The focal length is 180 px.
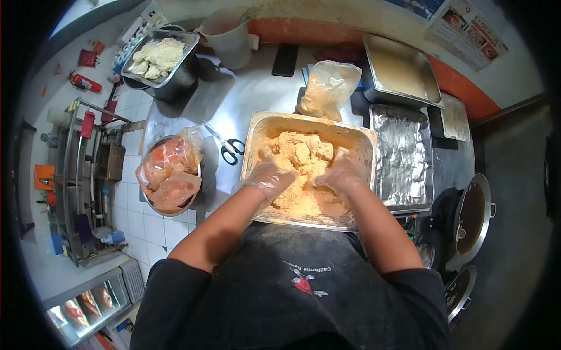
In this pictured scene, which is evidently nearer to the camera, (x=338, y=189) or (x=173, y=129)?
(x=338, y=189)

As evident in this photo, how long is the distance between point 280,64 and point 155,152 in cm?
52.6

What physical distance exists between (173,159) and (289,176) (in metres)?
0.332

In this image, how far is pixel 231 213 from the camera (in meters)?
0.312

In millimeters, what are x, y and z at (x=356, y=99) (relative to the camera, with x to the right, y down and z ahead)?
(258, -283, 579)

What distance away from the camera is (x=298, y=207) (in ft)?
1.618

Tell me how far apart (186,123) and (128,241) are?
1980 mm

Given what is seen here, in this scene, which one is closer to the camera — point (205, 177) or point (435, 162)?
point (205, 177)

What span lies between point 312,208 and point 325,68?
412 mm

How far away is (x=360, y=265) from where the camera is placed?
0.259m

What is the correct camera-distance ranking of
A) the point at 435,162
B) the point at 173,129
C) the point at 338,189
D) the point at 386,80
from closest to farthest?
1. the point at 338,189
2. the point at 386,80
3. the point at 173,129
4. the point at 435,162

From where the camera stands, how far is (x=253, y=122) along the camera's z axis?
1.368 feet

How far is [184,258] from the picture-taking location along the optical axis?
0.862 ft

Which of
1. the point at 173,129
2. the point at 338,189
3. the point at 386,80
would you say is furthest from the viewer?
the point at 173,129

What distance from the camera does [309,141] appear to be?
1.558 feet

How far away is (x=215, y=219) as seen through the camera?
1.012ft

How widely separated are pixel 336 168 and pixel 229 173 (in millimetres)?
332

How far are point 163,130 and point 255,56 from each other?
45.8 centimetres

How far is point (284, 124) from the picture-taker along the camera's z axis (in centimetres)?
46.7

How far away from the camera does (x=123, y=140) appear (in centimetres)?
148.5

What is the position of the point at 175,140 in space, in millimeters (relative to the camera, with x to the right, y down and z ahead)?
(-328, -106, 451)

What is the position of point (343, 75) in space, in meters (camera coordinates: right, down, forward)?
(0.160, -0.279, 0.421)

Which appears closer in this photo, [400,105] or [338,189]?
[338,189]
